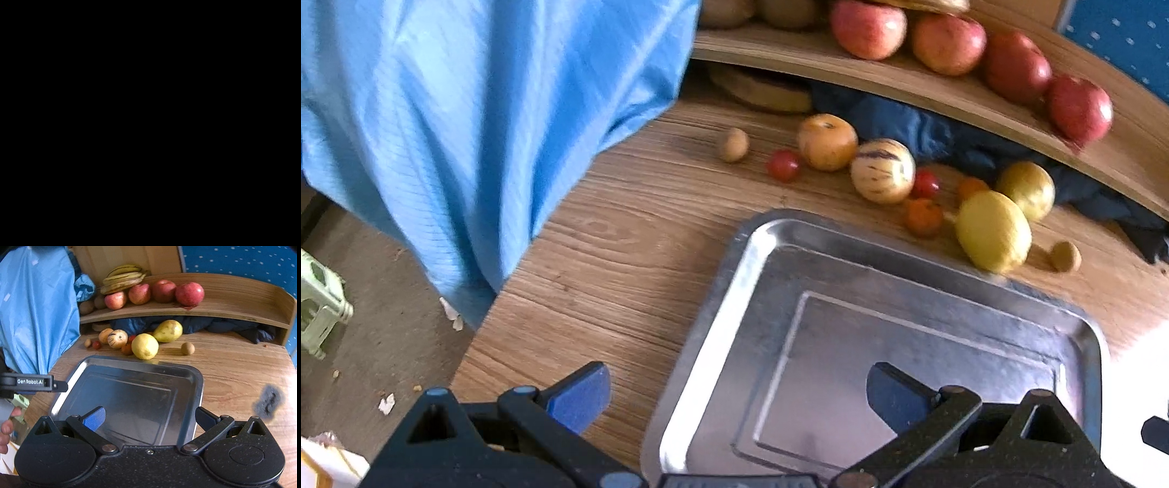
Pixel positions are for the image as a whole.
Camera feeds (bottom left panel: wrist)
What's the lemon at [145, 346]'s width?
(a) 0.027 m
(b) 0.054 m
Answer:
b
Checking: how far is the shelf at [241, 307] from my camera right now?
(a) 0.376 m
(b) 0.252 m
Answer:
b
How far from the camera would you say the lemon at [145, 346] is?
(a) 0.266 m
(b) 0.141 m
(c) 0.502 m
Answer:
a
